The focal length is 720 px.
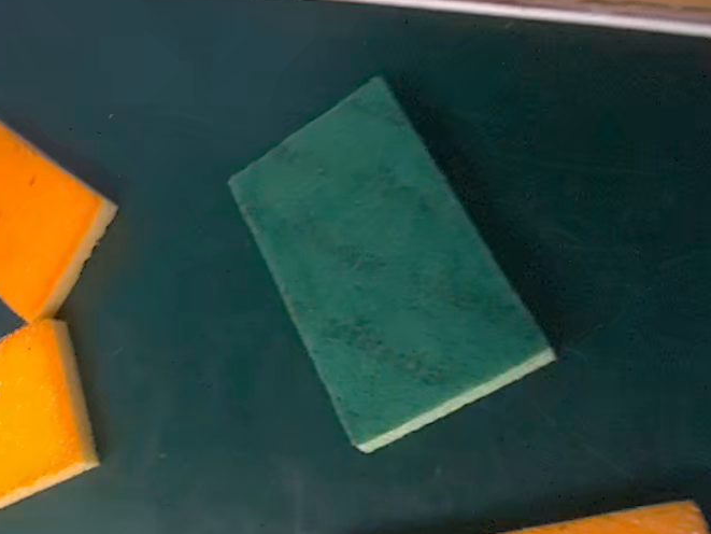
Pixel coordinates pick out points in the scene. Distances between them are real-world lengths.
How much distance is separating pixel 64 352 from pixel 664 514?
233 millimetres

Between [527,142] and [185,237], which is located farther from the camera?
[185,237]

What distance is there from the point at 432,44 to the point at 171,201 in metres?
0.12

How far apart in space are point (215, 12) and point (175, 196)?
8.8 centimetres

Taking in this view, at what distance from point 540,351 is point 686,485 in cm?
5.5

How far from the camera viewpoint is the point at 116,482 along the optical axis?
0.31 metres

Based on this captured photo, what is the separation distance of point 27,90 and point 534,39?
0.26 meters

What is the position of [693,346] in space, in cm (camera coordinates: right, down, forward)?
(9.8, 2.5, 27.4)

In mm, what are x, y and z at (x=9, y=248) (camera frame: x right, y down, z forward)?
(-172, -11, 338)

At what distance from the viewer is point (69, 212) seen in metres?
0.33

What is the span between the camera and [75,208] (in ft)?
1.09

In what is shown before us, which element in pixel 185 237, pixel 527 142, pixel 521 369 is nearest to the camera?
pixel 521 369

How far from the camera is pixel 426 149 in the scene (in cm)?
29.6

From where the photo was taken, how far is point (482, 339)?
27.1 cm

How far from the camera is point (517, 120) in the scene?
12.13 inches

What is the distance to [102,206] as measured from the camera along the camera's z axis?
33.6cm

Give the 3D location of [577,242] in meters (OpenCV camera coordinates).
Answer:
(0.070, -0.006, 0.291)

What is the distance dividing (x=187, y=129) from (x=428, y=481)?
7.27 inches

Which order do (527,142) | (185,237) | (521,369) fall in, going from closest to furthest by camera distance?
(521,369) → (527,142) → (185,237)

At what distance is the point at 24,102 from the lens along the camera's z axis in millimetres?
387

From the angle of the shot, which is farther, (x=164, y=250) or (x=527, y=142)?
(x=164, y=250)

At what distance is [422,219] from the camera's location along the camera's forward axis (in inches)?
11.29
